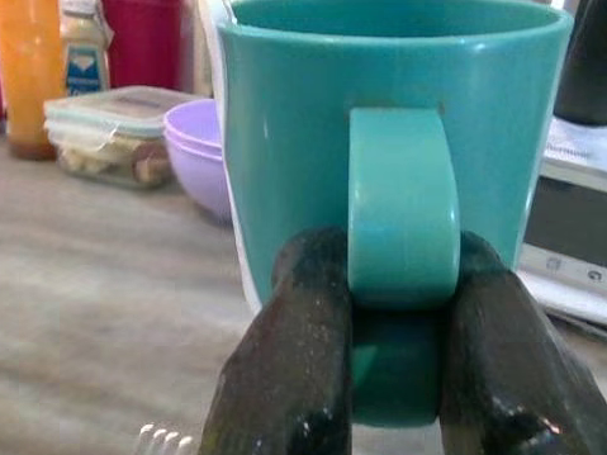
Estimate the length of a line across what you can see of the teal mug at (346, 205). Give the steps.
Real size ~ 7.0 cm
Endpoints: (232, 201), (527, 212)
Apparent size = sqrt((527 - 232)**2 + (212 - 201)**2) = 295 px
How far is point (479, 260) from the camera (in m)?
0.078
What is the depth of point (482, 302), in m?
0.070
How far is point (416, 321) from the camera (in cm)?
7.6
